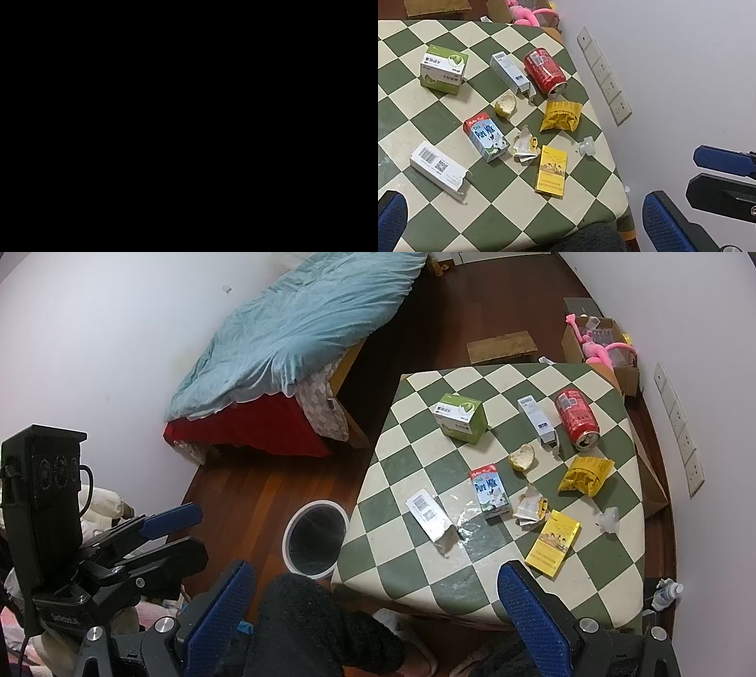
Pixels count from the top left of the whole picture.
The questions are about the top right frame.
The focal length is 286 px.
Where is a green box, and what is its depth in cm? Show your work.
Pixel: (443, 68)
Edges: (436, 90), (448, 48)
Span in the image = sqrt((448 - 436)^2 + (90 - 48)^2) = 44 px
Real span: about 9.2 cm
Depth = focal length * real span / span in the image = 286 * 9.2 / 44 = 59.8 cm
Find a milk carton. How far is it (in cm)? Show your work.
Pixel: (486, 135)
Edges: (472, 117), (500, 156)
Span in the image = sqrt((500 - 472)^2 + (156 - 117)^2) = 48 px
Real span: about 9.3 cm
Depth = focal length * real span / span in the image = 286 * 9.3 / 48 = 55.4 cm
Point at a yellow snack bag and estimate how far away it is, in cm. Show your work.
Pixel: (560, 114)
Edges: (543, 114), (580, 117)
Span in the image = sqrt((580 - 543)^2 + (117 - 114)^2) = 37 px
Real span: about 8.0 cm
Depth = focal length * real span / span in the image = 286 * 8.0 / 37 = 61.8 cm
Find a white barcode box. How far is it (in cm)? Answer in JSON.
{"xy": [438, 164], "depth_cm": 47.0}
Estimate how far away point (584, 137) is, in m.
0.653
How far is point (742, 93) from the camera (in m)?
0.590
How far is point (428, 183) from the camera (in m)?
0.480
